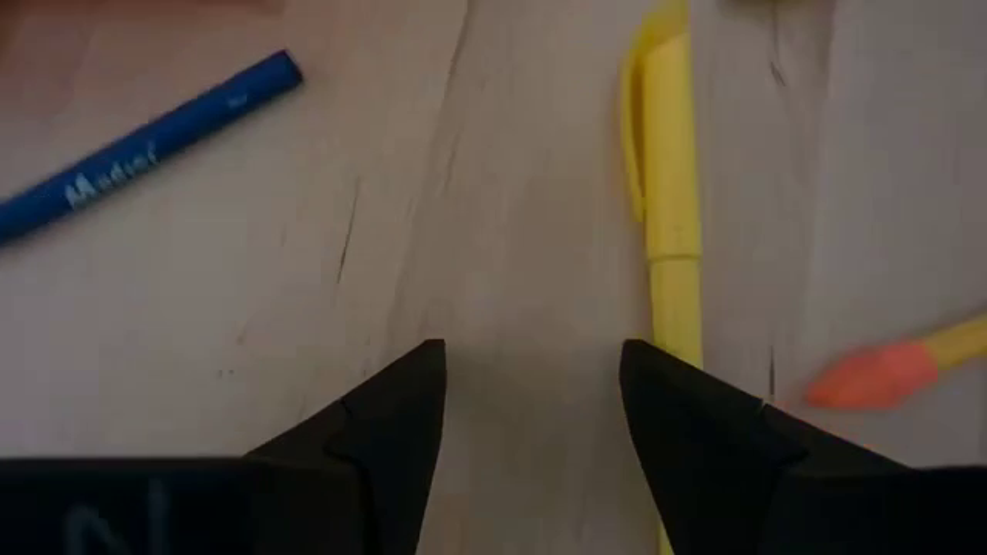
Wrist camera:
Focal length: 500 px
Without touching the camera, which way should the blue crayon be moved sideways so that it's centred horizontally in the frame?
right
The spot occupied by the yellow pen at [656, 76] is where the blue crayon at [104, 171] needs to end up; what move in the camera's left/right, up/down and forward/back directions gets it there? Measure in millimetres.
right: 129, up: 22 and back: 1
